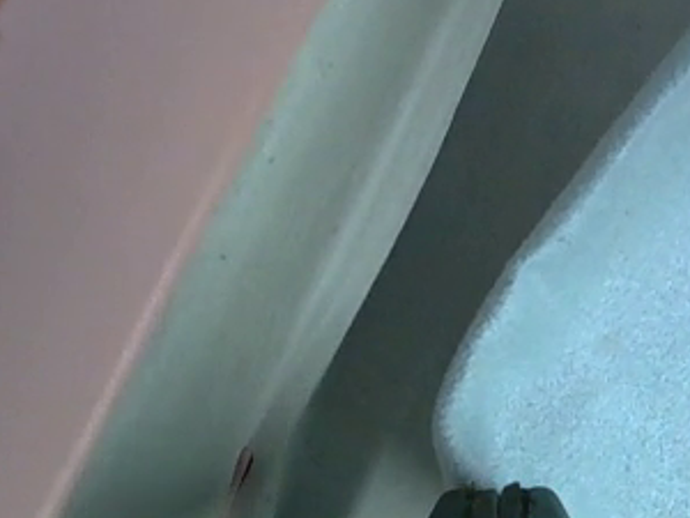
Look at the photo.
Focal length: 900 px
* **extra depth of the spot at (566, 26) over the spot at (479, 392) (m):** 0.025
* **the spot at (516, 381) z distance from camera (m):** 0.113
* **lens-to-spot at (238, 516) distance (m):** 0.112
